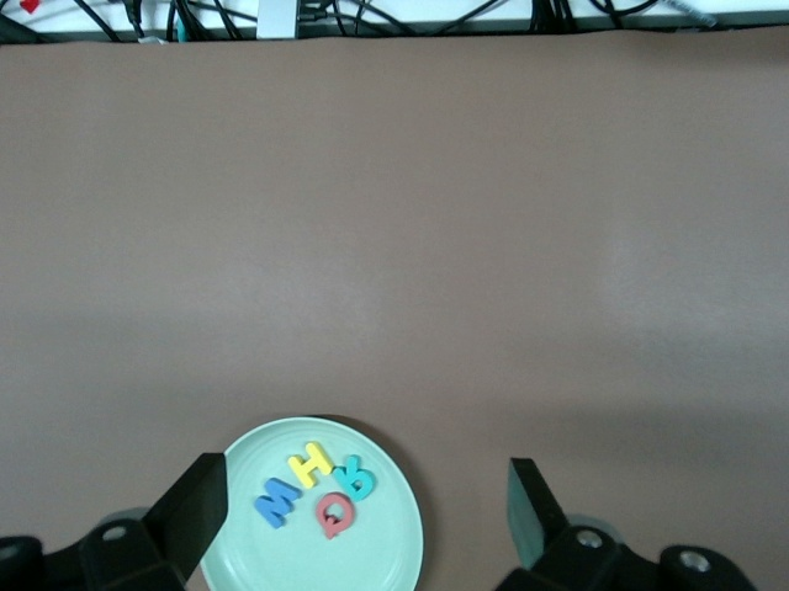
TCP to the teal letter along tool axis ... 0.242 m
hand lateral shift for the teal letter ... left 0.028 m
